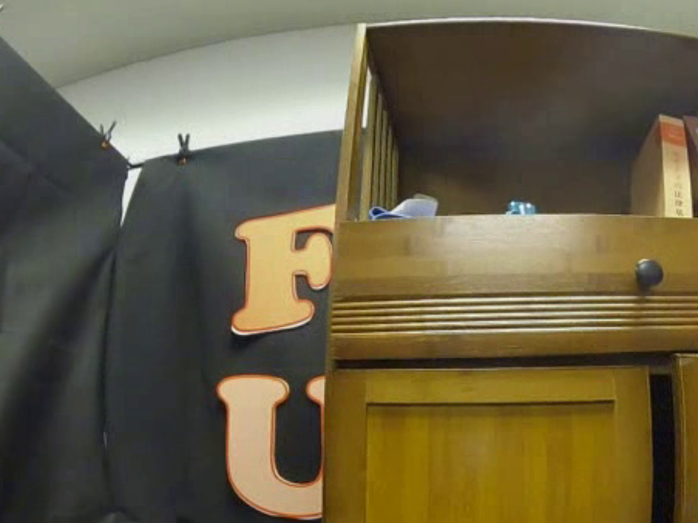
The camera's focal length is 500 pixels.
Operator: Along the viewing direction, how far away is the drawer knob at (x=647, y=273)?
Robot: About 37.7 centimeters
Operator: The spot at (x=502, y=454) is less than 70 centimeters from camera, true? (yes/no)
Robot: Yes
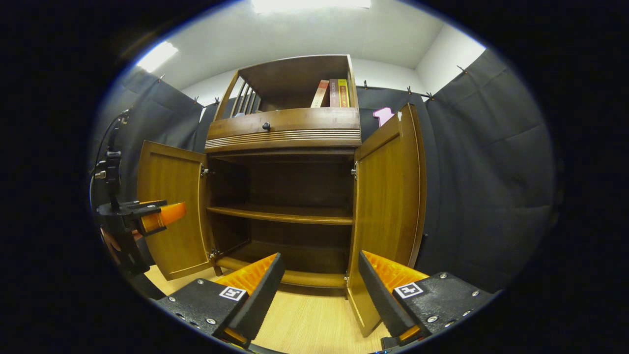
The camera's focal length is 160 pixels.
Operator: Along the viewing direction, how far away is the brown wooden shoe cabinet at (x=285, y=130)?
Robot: About 46.0 centimeters
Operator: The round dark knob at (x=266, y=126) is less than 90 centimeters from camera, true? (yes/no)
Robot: Yes
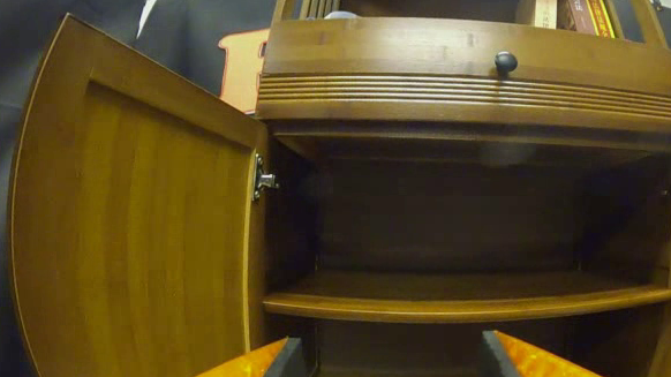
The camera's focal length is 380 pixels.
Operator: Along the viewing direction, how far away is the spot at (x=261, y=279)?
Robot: About 40.1 centimeters
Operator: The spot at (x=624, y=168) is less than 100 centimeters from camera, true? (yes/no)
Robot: Yes
